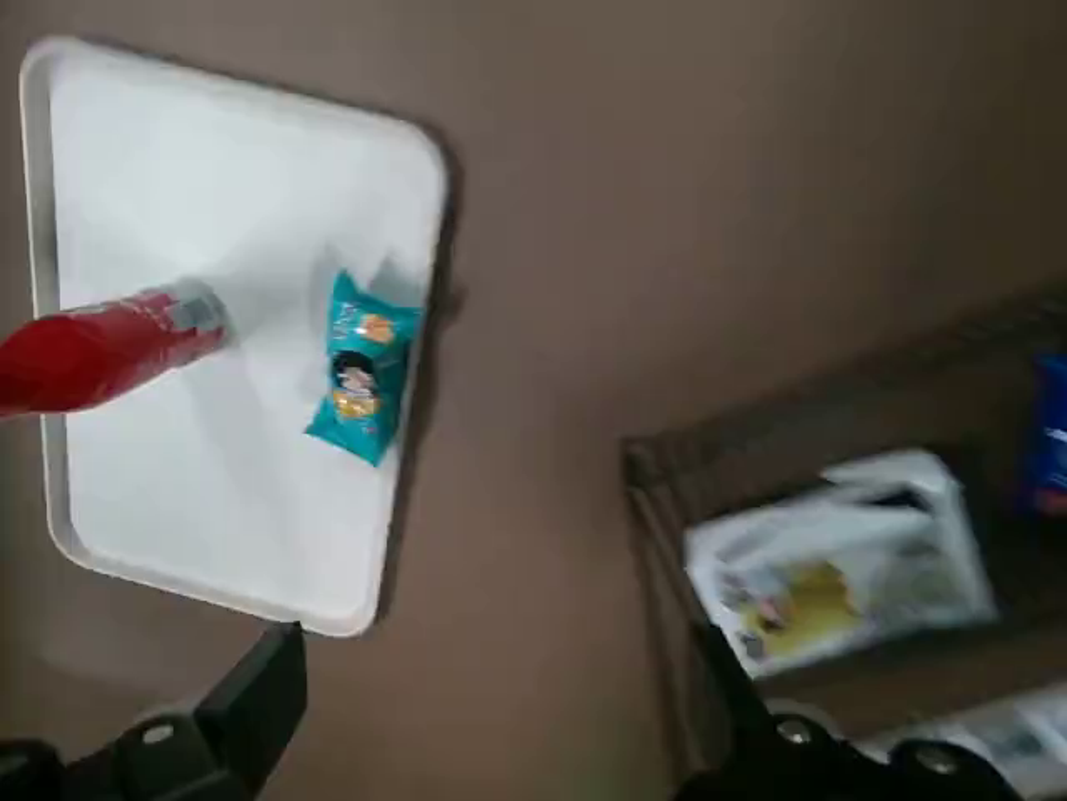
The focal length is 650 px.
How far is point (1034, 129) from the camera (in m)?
0.319
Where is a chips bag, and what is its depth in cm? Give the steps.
Position in the image: (372, 332)
Opposite edges: (345, 449), (377, 299)
Span in pixels = sqrt((377 - 345)^2 + (449 - 299)^2) = 153 px
Physical span ≈ 9.2 cm
Depth = focal length * physical span / span in pixels = 650 * 9.2 / 153 = 39.1 cm
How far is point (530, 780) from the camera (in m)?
0.517
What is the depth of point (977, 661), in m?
0.424
